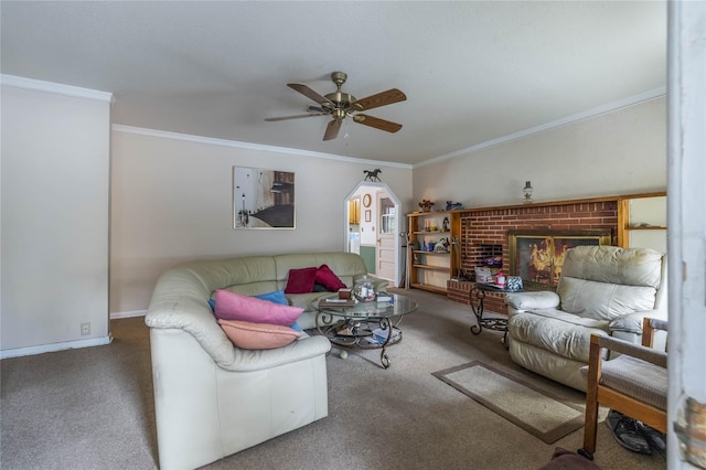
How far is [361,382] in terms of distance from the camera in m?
2.44

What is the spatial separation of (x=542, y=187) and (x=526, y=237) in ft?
2.27

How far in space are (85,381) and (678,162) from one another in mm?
3439

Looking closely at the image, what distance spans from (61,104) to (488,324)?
4.92 m

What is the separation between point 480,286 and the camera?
346 cm

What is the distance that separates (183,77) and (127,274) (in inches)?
106

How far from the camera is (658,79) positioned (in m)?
2.88

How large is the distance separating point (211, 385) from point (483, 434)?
155 cm

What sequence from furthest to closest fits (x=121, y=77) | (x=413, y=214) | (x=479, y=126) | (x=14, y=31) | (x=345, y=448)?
(x=413, y=214)
(x=479, y=126)
(x=121, y=77)
(x=14, y=31)
(x=345, y=448)

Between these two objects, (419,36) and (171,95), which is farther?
(171,95)

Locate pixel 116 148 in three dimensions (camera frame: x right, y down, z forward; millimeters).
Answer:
(-2988, -1093, 3994)

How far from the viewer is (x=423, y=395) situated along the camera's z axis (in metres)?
2.24

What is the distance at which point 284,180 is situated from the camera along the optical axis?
511cm

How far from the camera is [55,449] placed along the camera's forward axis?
1720 mm

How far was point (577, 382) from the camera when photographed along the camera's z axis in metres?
2.21

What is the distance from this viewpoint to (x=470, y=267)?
5.10m

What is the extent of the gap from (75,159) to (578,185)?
5452mm

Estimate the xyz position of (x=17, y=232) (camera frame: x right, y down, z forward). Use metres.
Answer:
(-3.08, -0.03, 2.90)

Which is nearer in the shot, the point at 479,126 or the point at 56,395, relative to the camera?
the point at 56,395

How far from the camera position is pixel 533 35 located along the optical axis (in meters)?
2.25

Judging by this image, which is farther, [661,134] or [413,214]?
[413,214]

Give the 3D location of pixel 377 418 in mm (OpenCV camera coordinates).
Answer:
(155, 1150, 1981)

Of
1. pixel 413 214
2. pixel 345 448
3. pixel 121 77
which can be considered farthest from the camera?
pixel 413 214
